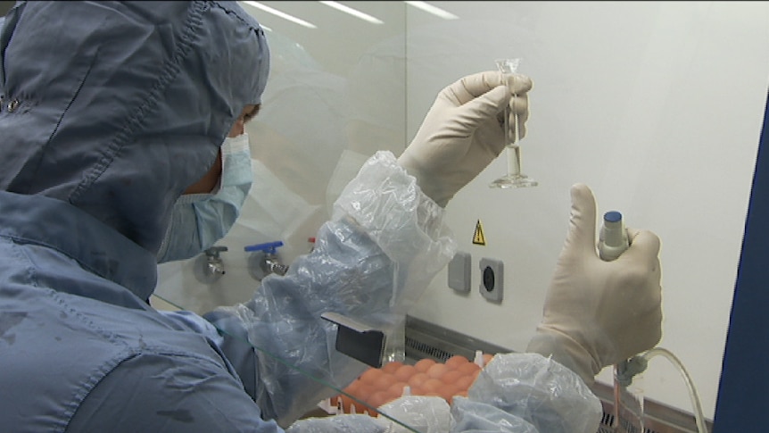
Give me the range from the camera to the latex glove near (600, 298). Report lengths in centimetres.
approximately 88.0cm
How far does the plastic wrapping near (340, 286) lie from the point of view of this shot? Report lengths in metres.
approximately 1.015m
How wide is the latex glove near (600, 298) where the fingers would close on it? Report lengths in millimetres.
approximately 96mm
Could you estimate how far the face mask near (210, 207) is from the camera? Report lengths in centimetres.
approximately 97.8cm
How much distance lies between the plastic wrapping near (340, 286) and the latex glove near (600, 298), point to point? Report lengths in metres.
approximately 0.261m
